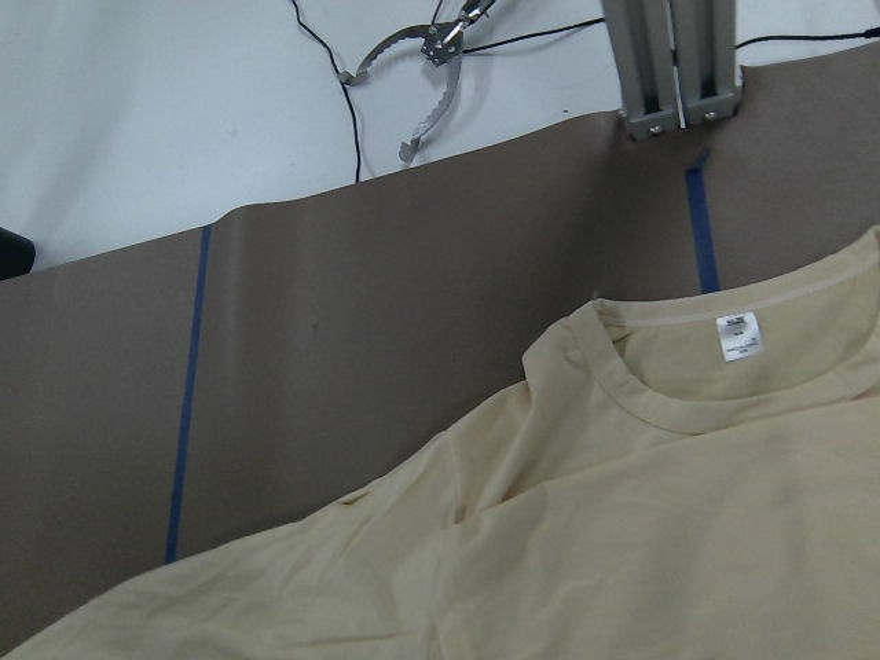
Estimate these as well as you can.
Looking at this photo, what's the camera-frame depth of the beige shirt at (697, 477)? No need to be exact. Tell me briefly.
Depth: 34 centimetres.
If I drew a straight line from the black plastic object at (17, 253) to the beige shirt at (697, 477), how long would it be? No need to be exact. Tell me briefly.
It's about 85 centimetres.
